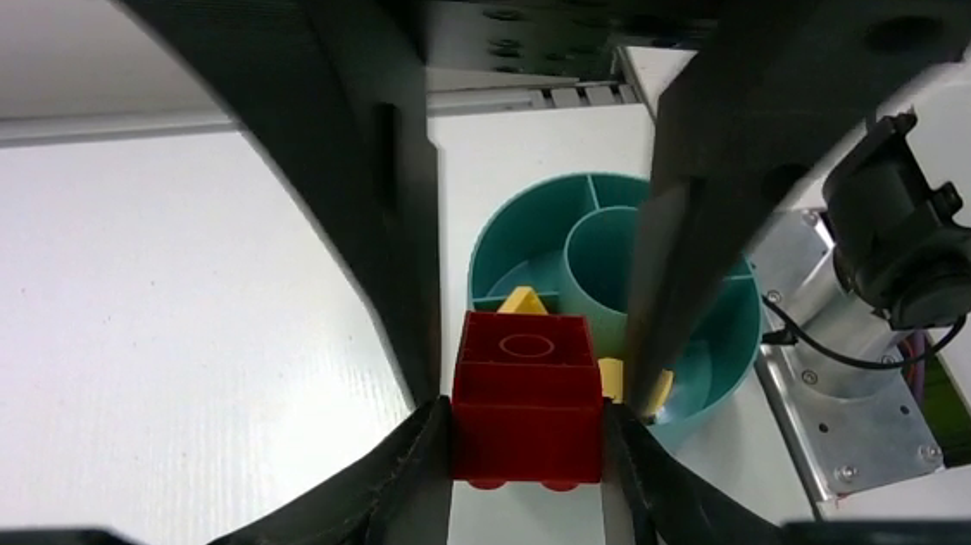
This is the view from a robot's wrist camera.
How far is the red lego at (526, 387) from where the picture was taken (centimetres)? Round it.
15 centimetres
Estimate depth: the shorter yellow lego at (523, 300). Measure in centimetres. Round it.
31 centimetres
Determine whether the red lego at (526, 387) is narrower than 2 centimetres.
no
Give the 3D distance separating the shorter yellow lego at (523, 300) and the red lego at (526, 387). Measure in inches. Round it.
6 inches
